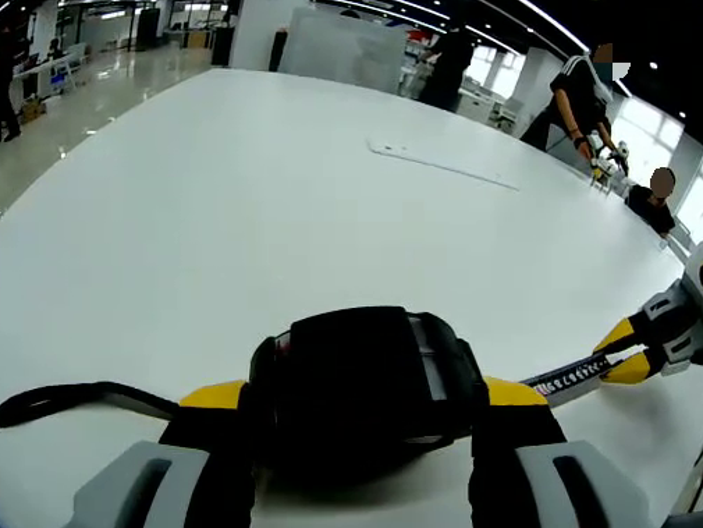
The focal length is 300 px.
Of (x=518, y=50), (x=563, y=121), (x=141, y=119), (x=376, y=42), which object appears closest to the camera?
(x=141, y=119)

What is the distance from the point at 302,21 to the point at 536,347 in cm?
112.2

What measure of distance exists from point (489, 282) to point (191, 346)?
0.245m

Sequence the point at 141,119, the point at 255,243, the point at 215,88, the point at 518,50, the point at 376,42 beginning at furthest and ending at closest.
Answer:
the point at 518,50
the point at 376,42
the point at 215,88
the point at 141,119
the point at 255,243

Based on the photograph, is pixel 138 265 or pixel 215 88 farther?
pixel 215 88

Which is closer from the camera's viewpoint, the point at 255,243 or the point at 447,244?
the point at 255,243

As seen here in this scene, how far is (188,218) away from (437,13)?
6.448 meters

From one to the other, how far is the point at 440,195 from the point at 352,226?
160mm

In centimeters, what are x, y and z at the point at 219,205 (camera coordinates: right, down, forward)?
(-11.8, -5.0, 23.9)

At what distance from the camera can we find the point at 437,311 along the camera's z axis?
8.32 inches

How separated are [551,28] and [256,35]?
4.776 metres

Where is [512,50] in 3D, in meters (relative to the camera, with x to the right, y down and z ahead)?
(3.224, -4.337, 4.141)

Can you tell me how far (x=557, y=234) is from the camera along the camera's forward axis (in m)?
0.387

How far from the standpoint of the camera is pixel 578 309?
0.838 ft

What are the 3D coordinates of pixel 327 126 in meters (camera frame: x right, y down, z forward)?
(-0.043, -0.231, 0.457)

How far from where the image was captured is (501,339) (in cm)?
20.3

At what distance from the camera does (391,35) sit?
805 millimetres

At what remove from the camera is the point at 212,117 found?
391 mm

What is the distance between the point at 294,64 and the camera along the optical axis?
0.840 metres

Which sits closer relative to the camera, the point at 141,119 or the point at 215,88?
the point at 141,119

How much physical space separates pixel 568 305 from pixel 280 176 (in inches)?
13.65

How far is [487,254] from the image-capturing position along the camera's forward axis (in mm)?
287

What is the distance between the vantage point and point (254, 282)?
0.626 ft
